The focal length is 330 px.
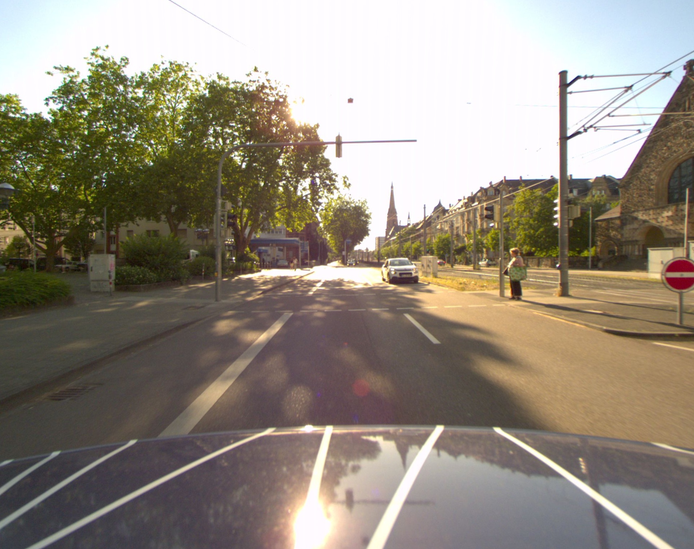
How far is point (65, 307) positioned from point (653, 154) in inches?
2207

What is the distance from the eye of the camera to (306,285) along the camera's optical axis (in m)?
21.0

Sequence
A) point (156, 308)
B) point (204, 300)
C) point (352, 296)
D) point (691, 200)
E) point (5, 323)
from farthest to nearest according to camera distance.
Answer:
1. point (691, 200)
2. point (352, 296)
3. point (204, 300)
4. point (156, 308)
5. point (5, 323)

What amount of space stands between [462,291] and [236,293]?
1005cm

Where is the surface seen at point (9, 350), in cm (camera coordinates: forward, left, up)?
(530, 577, -130)

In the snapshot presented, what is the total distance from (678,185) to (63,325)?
54275 millimetres

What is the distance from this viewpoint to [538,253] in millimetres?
52446

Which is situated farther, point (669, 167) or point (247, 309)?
point (669, 167)

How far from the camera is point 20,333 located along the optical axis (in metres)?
6.54

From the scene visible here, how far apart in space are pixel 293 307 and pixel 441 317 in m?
4.84

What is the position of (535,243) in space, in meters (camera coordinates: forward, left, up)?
(51.90, -28.72, 4.90)

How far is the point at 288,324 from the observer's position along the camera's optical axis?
8186 millimetres

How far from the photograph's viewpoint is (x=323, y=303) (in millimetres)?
11846

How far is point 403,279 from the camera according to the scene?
60.6 feet

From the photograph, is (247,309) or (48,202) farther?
(48,202)

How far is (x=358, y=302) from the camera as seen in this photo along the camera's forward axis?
1209 cm

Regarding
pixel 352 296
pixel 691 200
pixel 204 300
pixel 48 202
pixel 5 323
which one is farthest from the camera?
pixel 691 200

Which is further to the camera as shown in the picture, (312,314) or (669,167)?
(669,167)

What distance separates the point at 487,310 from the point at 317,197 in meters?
28.1

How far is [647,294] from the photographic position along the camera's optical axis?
44.1 ft

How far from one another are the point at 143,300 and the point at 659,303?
56.8 ft

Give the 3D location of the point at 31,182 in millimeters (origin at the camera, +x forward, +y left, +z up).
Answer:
(33454, 34647, 10017)

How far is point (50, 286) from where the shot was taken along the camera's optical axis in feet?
30.0
